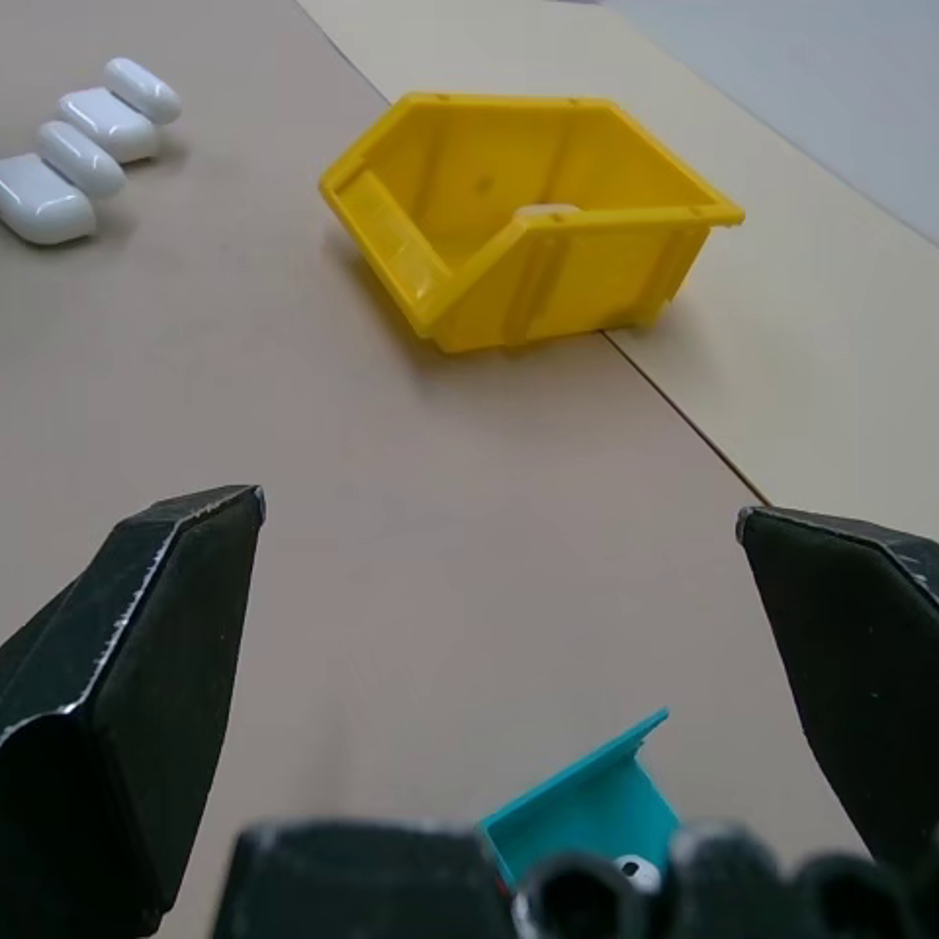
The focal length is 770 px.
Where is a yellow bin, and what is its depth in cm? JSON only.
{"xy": [523, 235], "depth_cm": 30.1}
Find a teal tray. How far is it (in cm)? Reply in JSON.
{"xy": [591, 810], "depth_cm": 21.3}
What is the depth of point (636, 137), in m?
0.414
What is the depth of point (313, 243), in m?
0.377
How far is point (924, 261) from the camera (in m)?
0.581
